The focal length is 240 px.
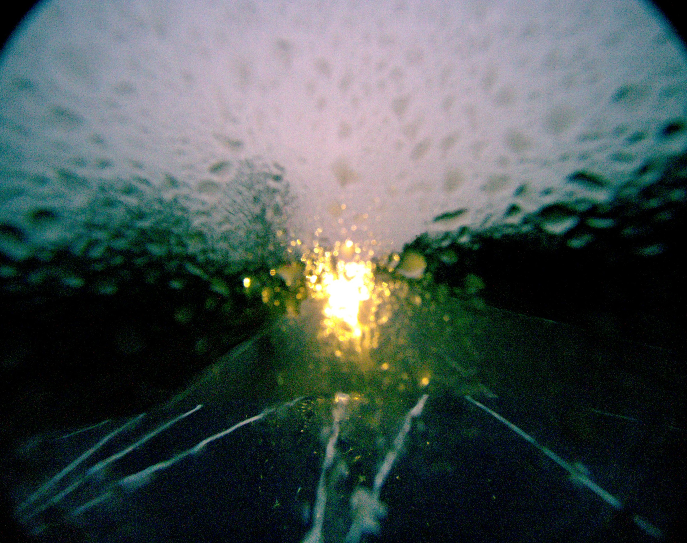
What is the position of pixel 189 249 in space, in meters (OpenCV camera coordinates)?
(-39.99, -6.43, 62.13)

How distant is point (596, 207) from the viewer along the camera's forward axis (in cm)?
1074

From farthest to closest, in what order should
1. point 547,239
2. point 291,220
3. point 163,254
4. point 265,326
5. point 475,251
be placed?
1. point 163,254
2. point 291,220
3. point 475,251
4. point 547,239
5. point 265,326

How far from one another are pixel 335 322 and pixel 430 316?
3.43 metres

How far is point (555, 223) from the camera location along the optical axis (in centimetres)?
1211

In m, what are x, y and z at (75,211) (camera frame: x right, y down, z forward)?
(-44.67, -10.31, 40.04)

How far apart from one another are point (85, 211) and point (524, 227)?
204 ft

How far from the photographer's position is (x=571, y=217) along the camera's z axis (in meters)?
12.8

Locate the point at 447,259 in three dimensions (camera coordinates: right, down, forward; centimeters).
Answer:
(1126, -165, 2651)

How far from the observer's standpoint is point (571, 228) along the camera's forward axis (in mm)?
11388

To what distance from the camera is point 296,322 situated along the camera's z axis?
26.7ft

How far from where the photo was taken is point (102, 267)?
138 feet

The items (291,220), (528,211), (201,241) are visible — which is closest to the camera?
(528,211)

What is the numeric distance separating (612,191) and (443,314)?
10.2 metres

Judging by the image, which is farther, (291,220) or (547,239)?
(291,220)

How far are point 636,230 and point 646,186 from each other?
6.70ft

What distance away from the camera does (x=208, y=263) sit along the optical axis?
6626 cm

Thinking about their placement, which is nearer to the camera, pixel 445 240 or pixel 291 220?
pixel 445 240

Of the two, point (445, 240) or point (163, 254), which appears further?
point (163, 254)

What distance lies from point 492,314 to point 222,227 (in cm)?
7392

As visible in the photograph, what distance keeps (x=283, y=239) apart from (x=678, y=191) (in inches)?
1004

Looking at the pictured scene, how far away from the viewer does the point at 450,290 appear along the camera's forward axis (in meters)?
19.4

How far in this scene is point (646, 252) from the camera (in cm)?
850
